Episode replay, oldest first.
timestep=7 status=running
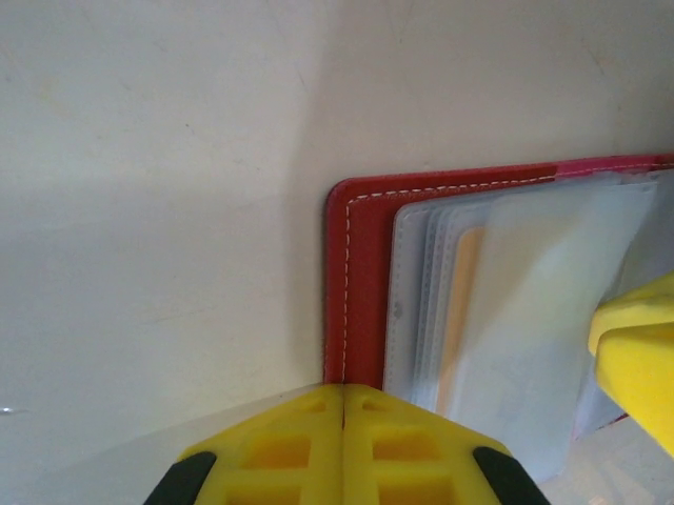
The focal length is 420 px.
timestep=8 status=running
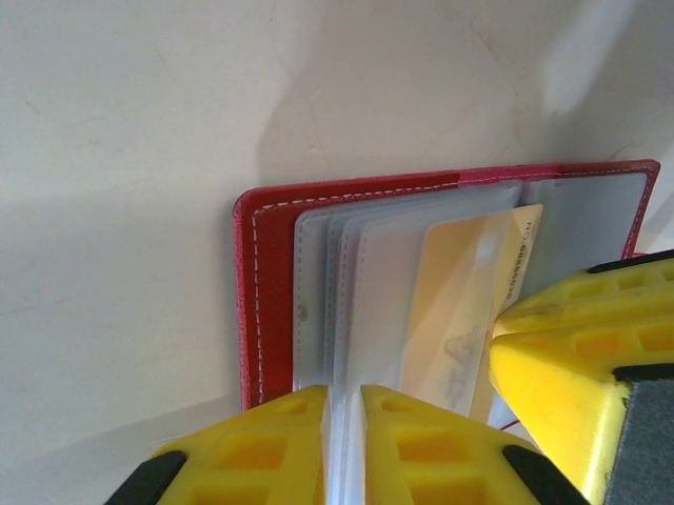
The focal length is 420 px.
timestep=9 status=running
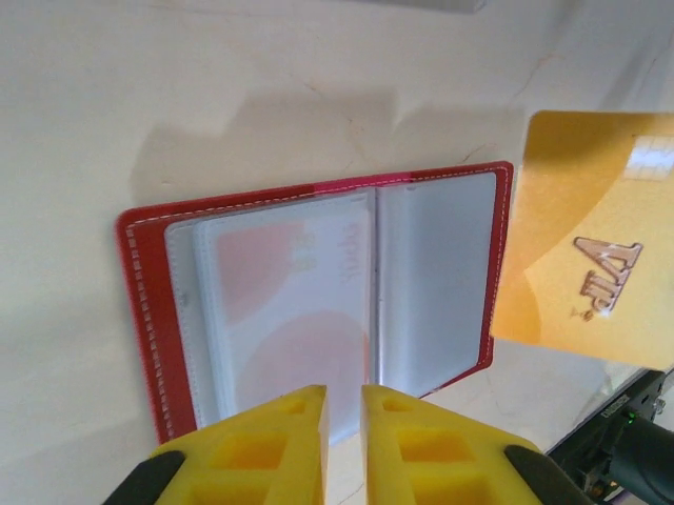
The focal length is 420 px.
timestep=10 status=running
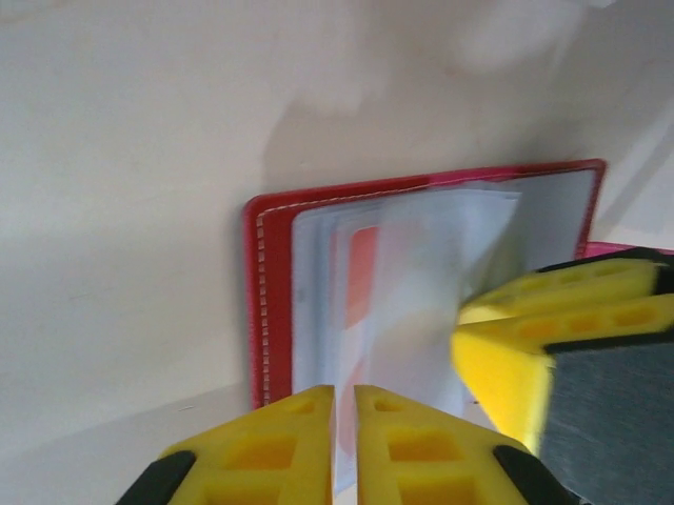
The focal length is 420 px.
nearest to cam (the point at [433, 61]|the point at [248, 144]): point at [248, 144]
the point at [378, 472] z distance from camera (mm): 57
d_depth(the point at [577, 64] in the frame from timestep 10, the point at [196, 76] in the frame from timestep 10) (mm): 67
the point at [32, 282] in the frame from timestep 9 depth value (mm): 98
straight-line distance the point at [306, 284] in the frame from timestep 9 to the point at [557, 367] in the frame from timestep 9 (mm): 228
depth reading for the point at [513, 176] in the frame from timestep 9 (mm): 195
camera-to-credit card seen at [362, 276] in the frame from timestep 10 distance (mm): 112
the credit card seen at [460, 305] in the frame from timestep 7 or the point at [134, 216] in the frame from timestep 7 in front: point at [134, 216] in the frame from timestep 7
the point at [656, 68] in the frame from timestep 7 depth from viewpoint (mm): 108
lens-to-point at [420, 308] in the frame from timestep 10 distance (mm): 130
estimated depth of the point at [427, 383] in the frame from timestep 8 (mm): 115
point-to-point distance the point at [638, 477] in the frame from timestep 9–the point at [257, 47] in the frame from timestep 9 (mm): 417
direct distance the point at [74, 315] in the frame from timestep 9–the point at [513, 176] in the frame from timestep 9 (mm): 183
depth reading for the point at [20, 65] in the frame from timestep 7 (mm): 51
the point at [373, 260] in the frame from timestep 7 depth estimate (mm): 80
